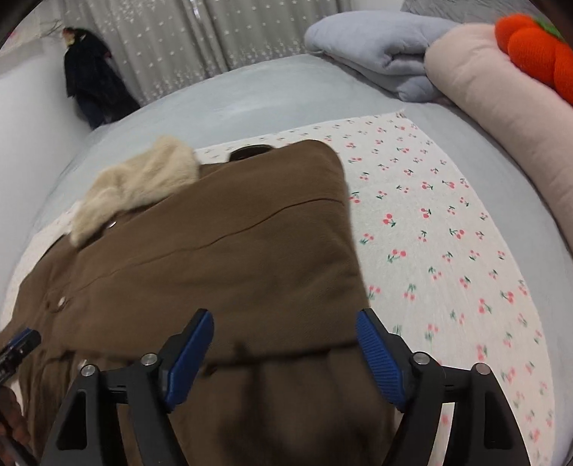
* **camera depth of the spot at x=167, y=325:** 163 millimeters
* **d(the spot at x=235, y=342, the spot at x=235, y=95):** 694 millimeters
* **the spot at x=235, y=342 z-depth:** 147 millimeters
* **direct distance the spot at x=199, y=321–the spot at x=355, y=157:** 289 millimeters
* **dist the spot at x=319, y=260 to the spot at x=454, y=213:** 176 millimeters
* **less depth (the spot at x=235, y=95 vs the spot at x=199, y=321):** the spot at x=199, y=321
* **the spot at x=454, y=213 depth estimate:** 214 millimeters
